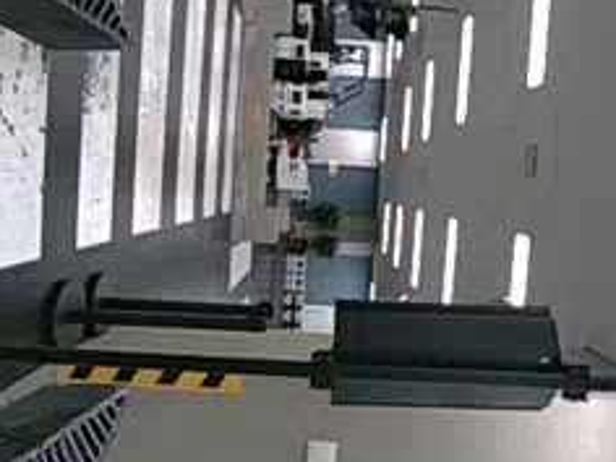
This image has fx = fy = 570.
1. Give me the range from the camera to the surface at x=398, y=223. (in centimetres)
1022.9
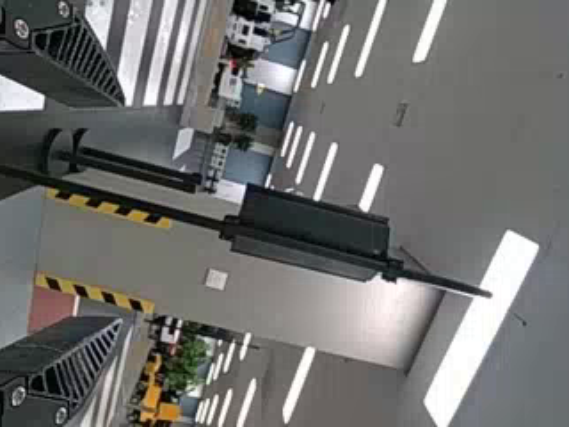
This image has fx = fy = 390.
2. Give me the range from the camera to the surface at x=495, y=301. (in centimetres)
218.0
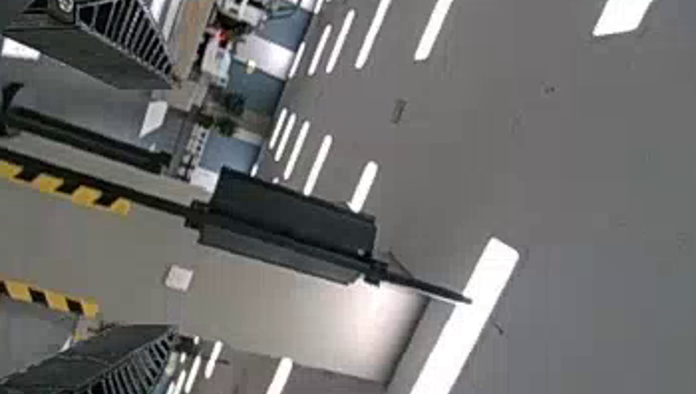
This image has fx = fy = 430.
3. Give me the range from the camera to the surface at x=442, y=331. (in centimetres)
253.9
